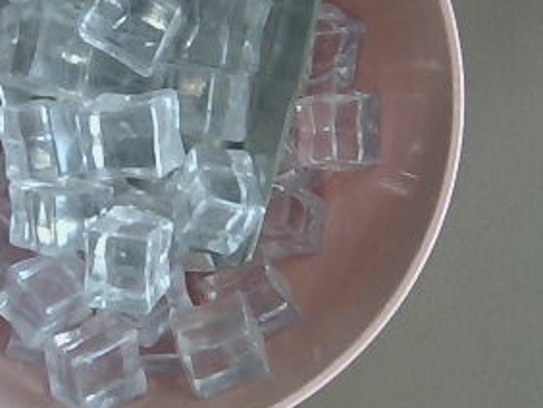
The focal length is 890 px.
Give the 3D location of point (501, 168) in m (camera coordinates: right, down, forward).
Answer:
(0.088, -0.014, 0.360)

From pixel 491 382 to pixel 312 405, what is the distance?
7.0 cm

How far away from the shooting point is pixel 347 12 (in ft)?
0.97

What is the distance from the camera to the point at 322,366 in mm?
257

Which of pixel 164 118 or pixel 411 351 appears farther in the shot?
pixel 411 351

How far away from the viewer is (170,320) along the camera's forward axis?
0.892 ft

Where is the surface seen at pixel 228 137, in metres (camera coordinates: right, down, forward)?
(-0.013, -0.019, 0.256)

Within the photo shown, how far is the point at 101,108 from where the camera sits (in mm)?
248

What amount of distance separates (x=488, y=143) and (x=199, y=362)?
0.15 m

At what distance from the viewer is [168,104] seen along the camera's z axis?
0.24 metres

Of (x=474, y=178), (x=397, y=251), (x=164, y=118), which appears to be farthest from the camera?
(x=474, y=178)

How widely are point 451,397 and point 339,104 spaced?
0.444ft

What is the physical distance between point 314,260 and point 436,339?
0.08m

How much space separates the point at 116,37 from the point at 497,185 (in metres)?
0.18

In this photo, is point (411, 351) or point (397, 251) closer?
point (397, 251)

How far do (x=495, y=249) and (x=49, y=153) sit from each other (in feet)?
0.62

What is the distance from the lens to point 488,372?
1.195 feet

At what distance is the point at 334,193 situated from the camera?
310mm

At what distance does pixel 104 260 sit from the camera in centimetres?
25.4

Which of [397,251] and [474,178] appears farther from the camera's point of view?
[474,178]

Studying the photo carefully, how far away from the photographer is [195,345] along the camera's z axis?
0.27m

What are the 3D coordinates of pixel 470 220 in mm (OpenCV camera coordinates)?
(76, 6, 360)

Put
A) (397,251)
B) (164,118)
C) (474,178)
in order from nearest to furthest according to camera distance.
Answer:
(164,118), (397,251), (474,178)
